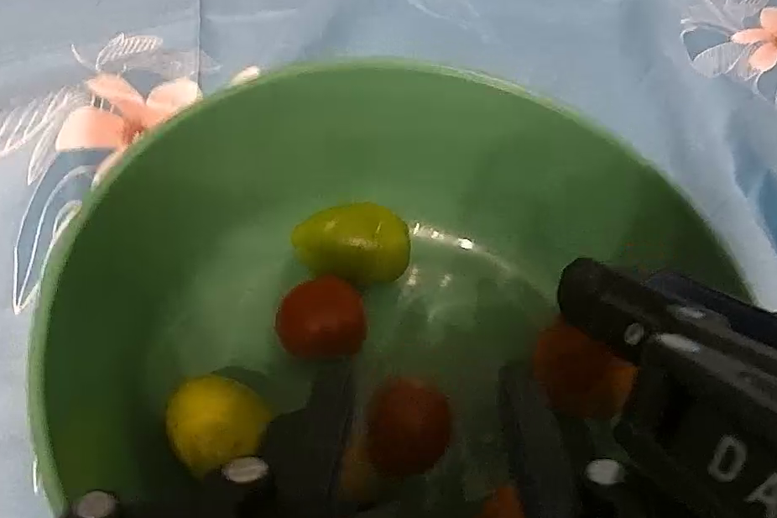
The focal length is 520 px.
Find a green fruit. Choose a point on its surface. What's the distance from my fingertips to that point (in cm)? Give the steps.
Where the fingertips would meet: pixel (432, 379), depth ≈ 13.1 cm
Green fruit: pixel (358, 243), depth ≈ 19.0 cm
Forward = object depth - fingertip depth = 19.0 - 13.1 = 5.9 cm
Right of the fingertips ≈ -2.7 cm
Down from the fingertips ≈ -3.6 cm
Distance = sqrt(forward^2 + right^2 + down^2) = sqrt(5.9^2 + (-2.7)^2 + (-3.6)^2) = 7.4 cm
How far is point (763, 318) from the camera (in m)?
0.116
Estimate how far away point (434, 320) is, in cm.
20.5
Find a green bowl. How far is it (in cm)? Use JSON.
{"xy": [168, 280], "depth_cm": 15.8}
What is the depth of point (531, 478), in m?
0.076
